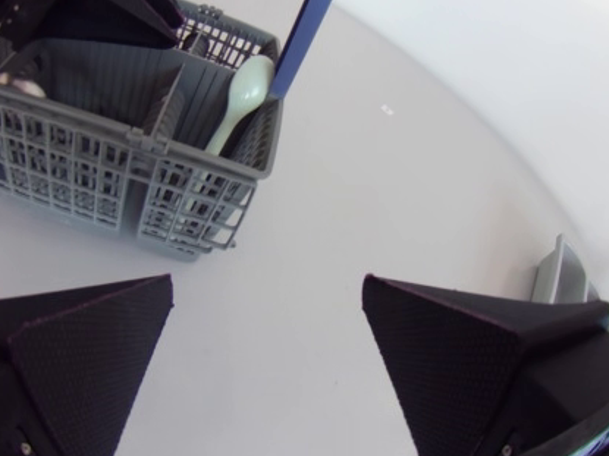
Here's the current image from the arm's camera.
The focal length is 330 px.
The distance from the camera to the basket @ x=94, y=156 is 14.7 cm.
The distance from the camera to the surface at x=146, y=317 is 8.3 cm.
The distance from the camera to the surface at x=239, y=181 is 15.9 cm.
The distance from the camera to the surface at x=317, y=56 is 46.8 cm.
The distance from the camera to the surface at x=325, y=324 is 25.5 cm.
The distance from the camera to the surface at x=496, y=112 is 58.7 cm.
